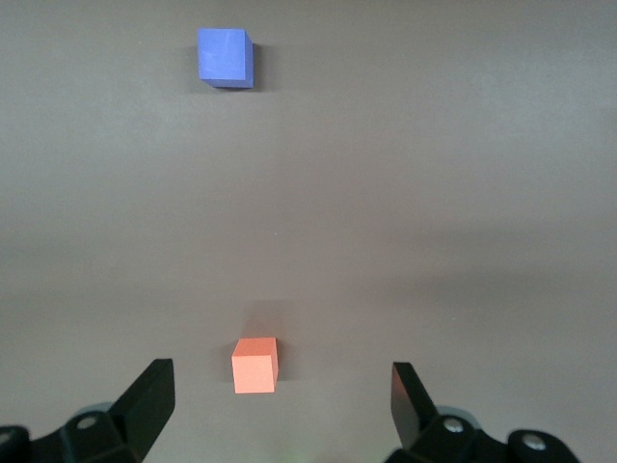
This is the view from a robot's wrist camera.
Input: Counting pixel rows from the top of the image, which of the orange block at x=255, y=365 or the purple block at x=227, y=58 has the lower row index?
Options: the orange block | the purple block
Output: the purple block
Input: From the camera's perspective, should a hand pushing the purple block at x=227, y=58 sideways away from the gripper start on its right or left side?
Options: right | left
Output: right
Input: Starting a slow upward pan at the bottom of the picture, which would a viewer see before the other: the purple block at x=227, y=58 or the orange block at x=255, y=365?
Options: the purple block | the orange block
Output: the orange block
